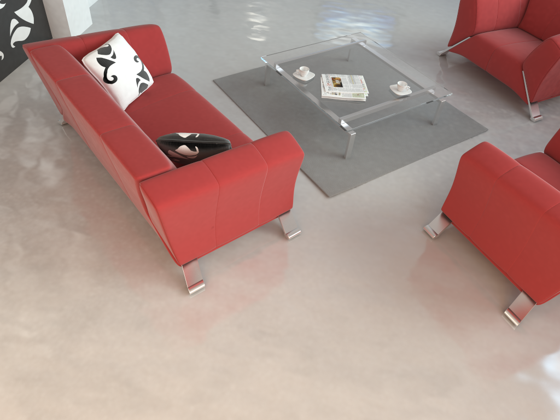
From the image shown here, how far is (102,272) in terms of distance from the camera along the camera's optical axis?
2774mm

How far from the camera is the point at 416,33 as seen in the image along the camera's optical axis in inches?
208

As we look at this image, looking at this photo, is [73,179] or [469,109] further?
[469,109]

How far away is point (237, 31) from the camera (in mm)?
4983

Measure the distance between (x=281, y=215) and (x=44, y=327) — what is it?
57.3 inches

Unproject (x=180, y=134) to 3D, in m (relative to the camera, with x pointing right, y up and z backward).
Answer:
(-0.53, 0.40, -2.57)

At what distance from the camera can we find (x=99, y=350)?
2.44m

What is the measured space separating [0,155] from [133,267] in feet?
4.74

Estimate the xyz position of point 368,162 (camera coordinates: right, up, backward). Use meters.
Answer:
(0.67, 0.36, -3.65)

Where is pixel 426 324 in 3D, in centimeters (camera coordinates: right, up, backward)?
(82, -64, -270)

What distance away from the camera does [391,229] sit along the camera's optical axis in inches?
125

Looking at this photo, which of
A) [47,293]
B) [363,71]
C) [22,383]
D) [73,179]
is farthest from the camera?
[363,71]

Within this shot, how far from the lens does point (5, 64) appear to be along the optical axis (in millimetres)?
4040

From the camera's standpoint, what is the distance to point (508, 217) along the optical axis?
267 cm

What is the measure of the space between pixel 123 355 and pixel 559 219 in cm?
227

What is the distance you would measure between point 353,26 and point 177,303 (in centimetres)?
387

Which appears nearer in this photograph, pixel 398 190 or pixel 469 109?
pixel 398 190

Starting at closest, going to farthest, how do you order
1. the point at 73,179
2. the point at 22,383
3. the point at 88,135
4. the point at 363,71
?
1. the point at 22,383
2. the point at 88,135
3. the point at 73,179
4. the point at 363,71

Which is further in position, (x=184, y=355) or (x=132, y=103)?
(x=132, y=103)

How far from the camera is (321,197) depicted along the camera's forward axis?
3349 millimetres

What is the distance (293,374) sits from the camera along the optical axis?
2.43 m

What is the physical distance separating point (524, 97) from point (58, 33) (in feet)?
14.0

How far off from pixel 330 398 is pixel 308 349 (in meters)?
0.28
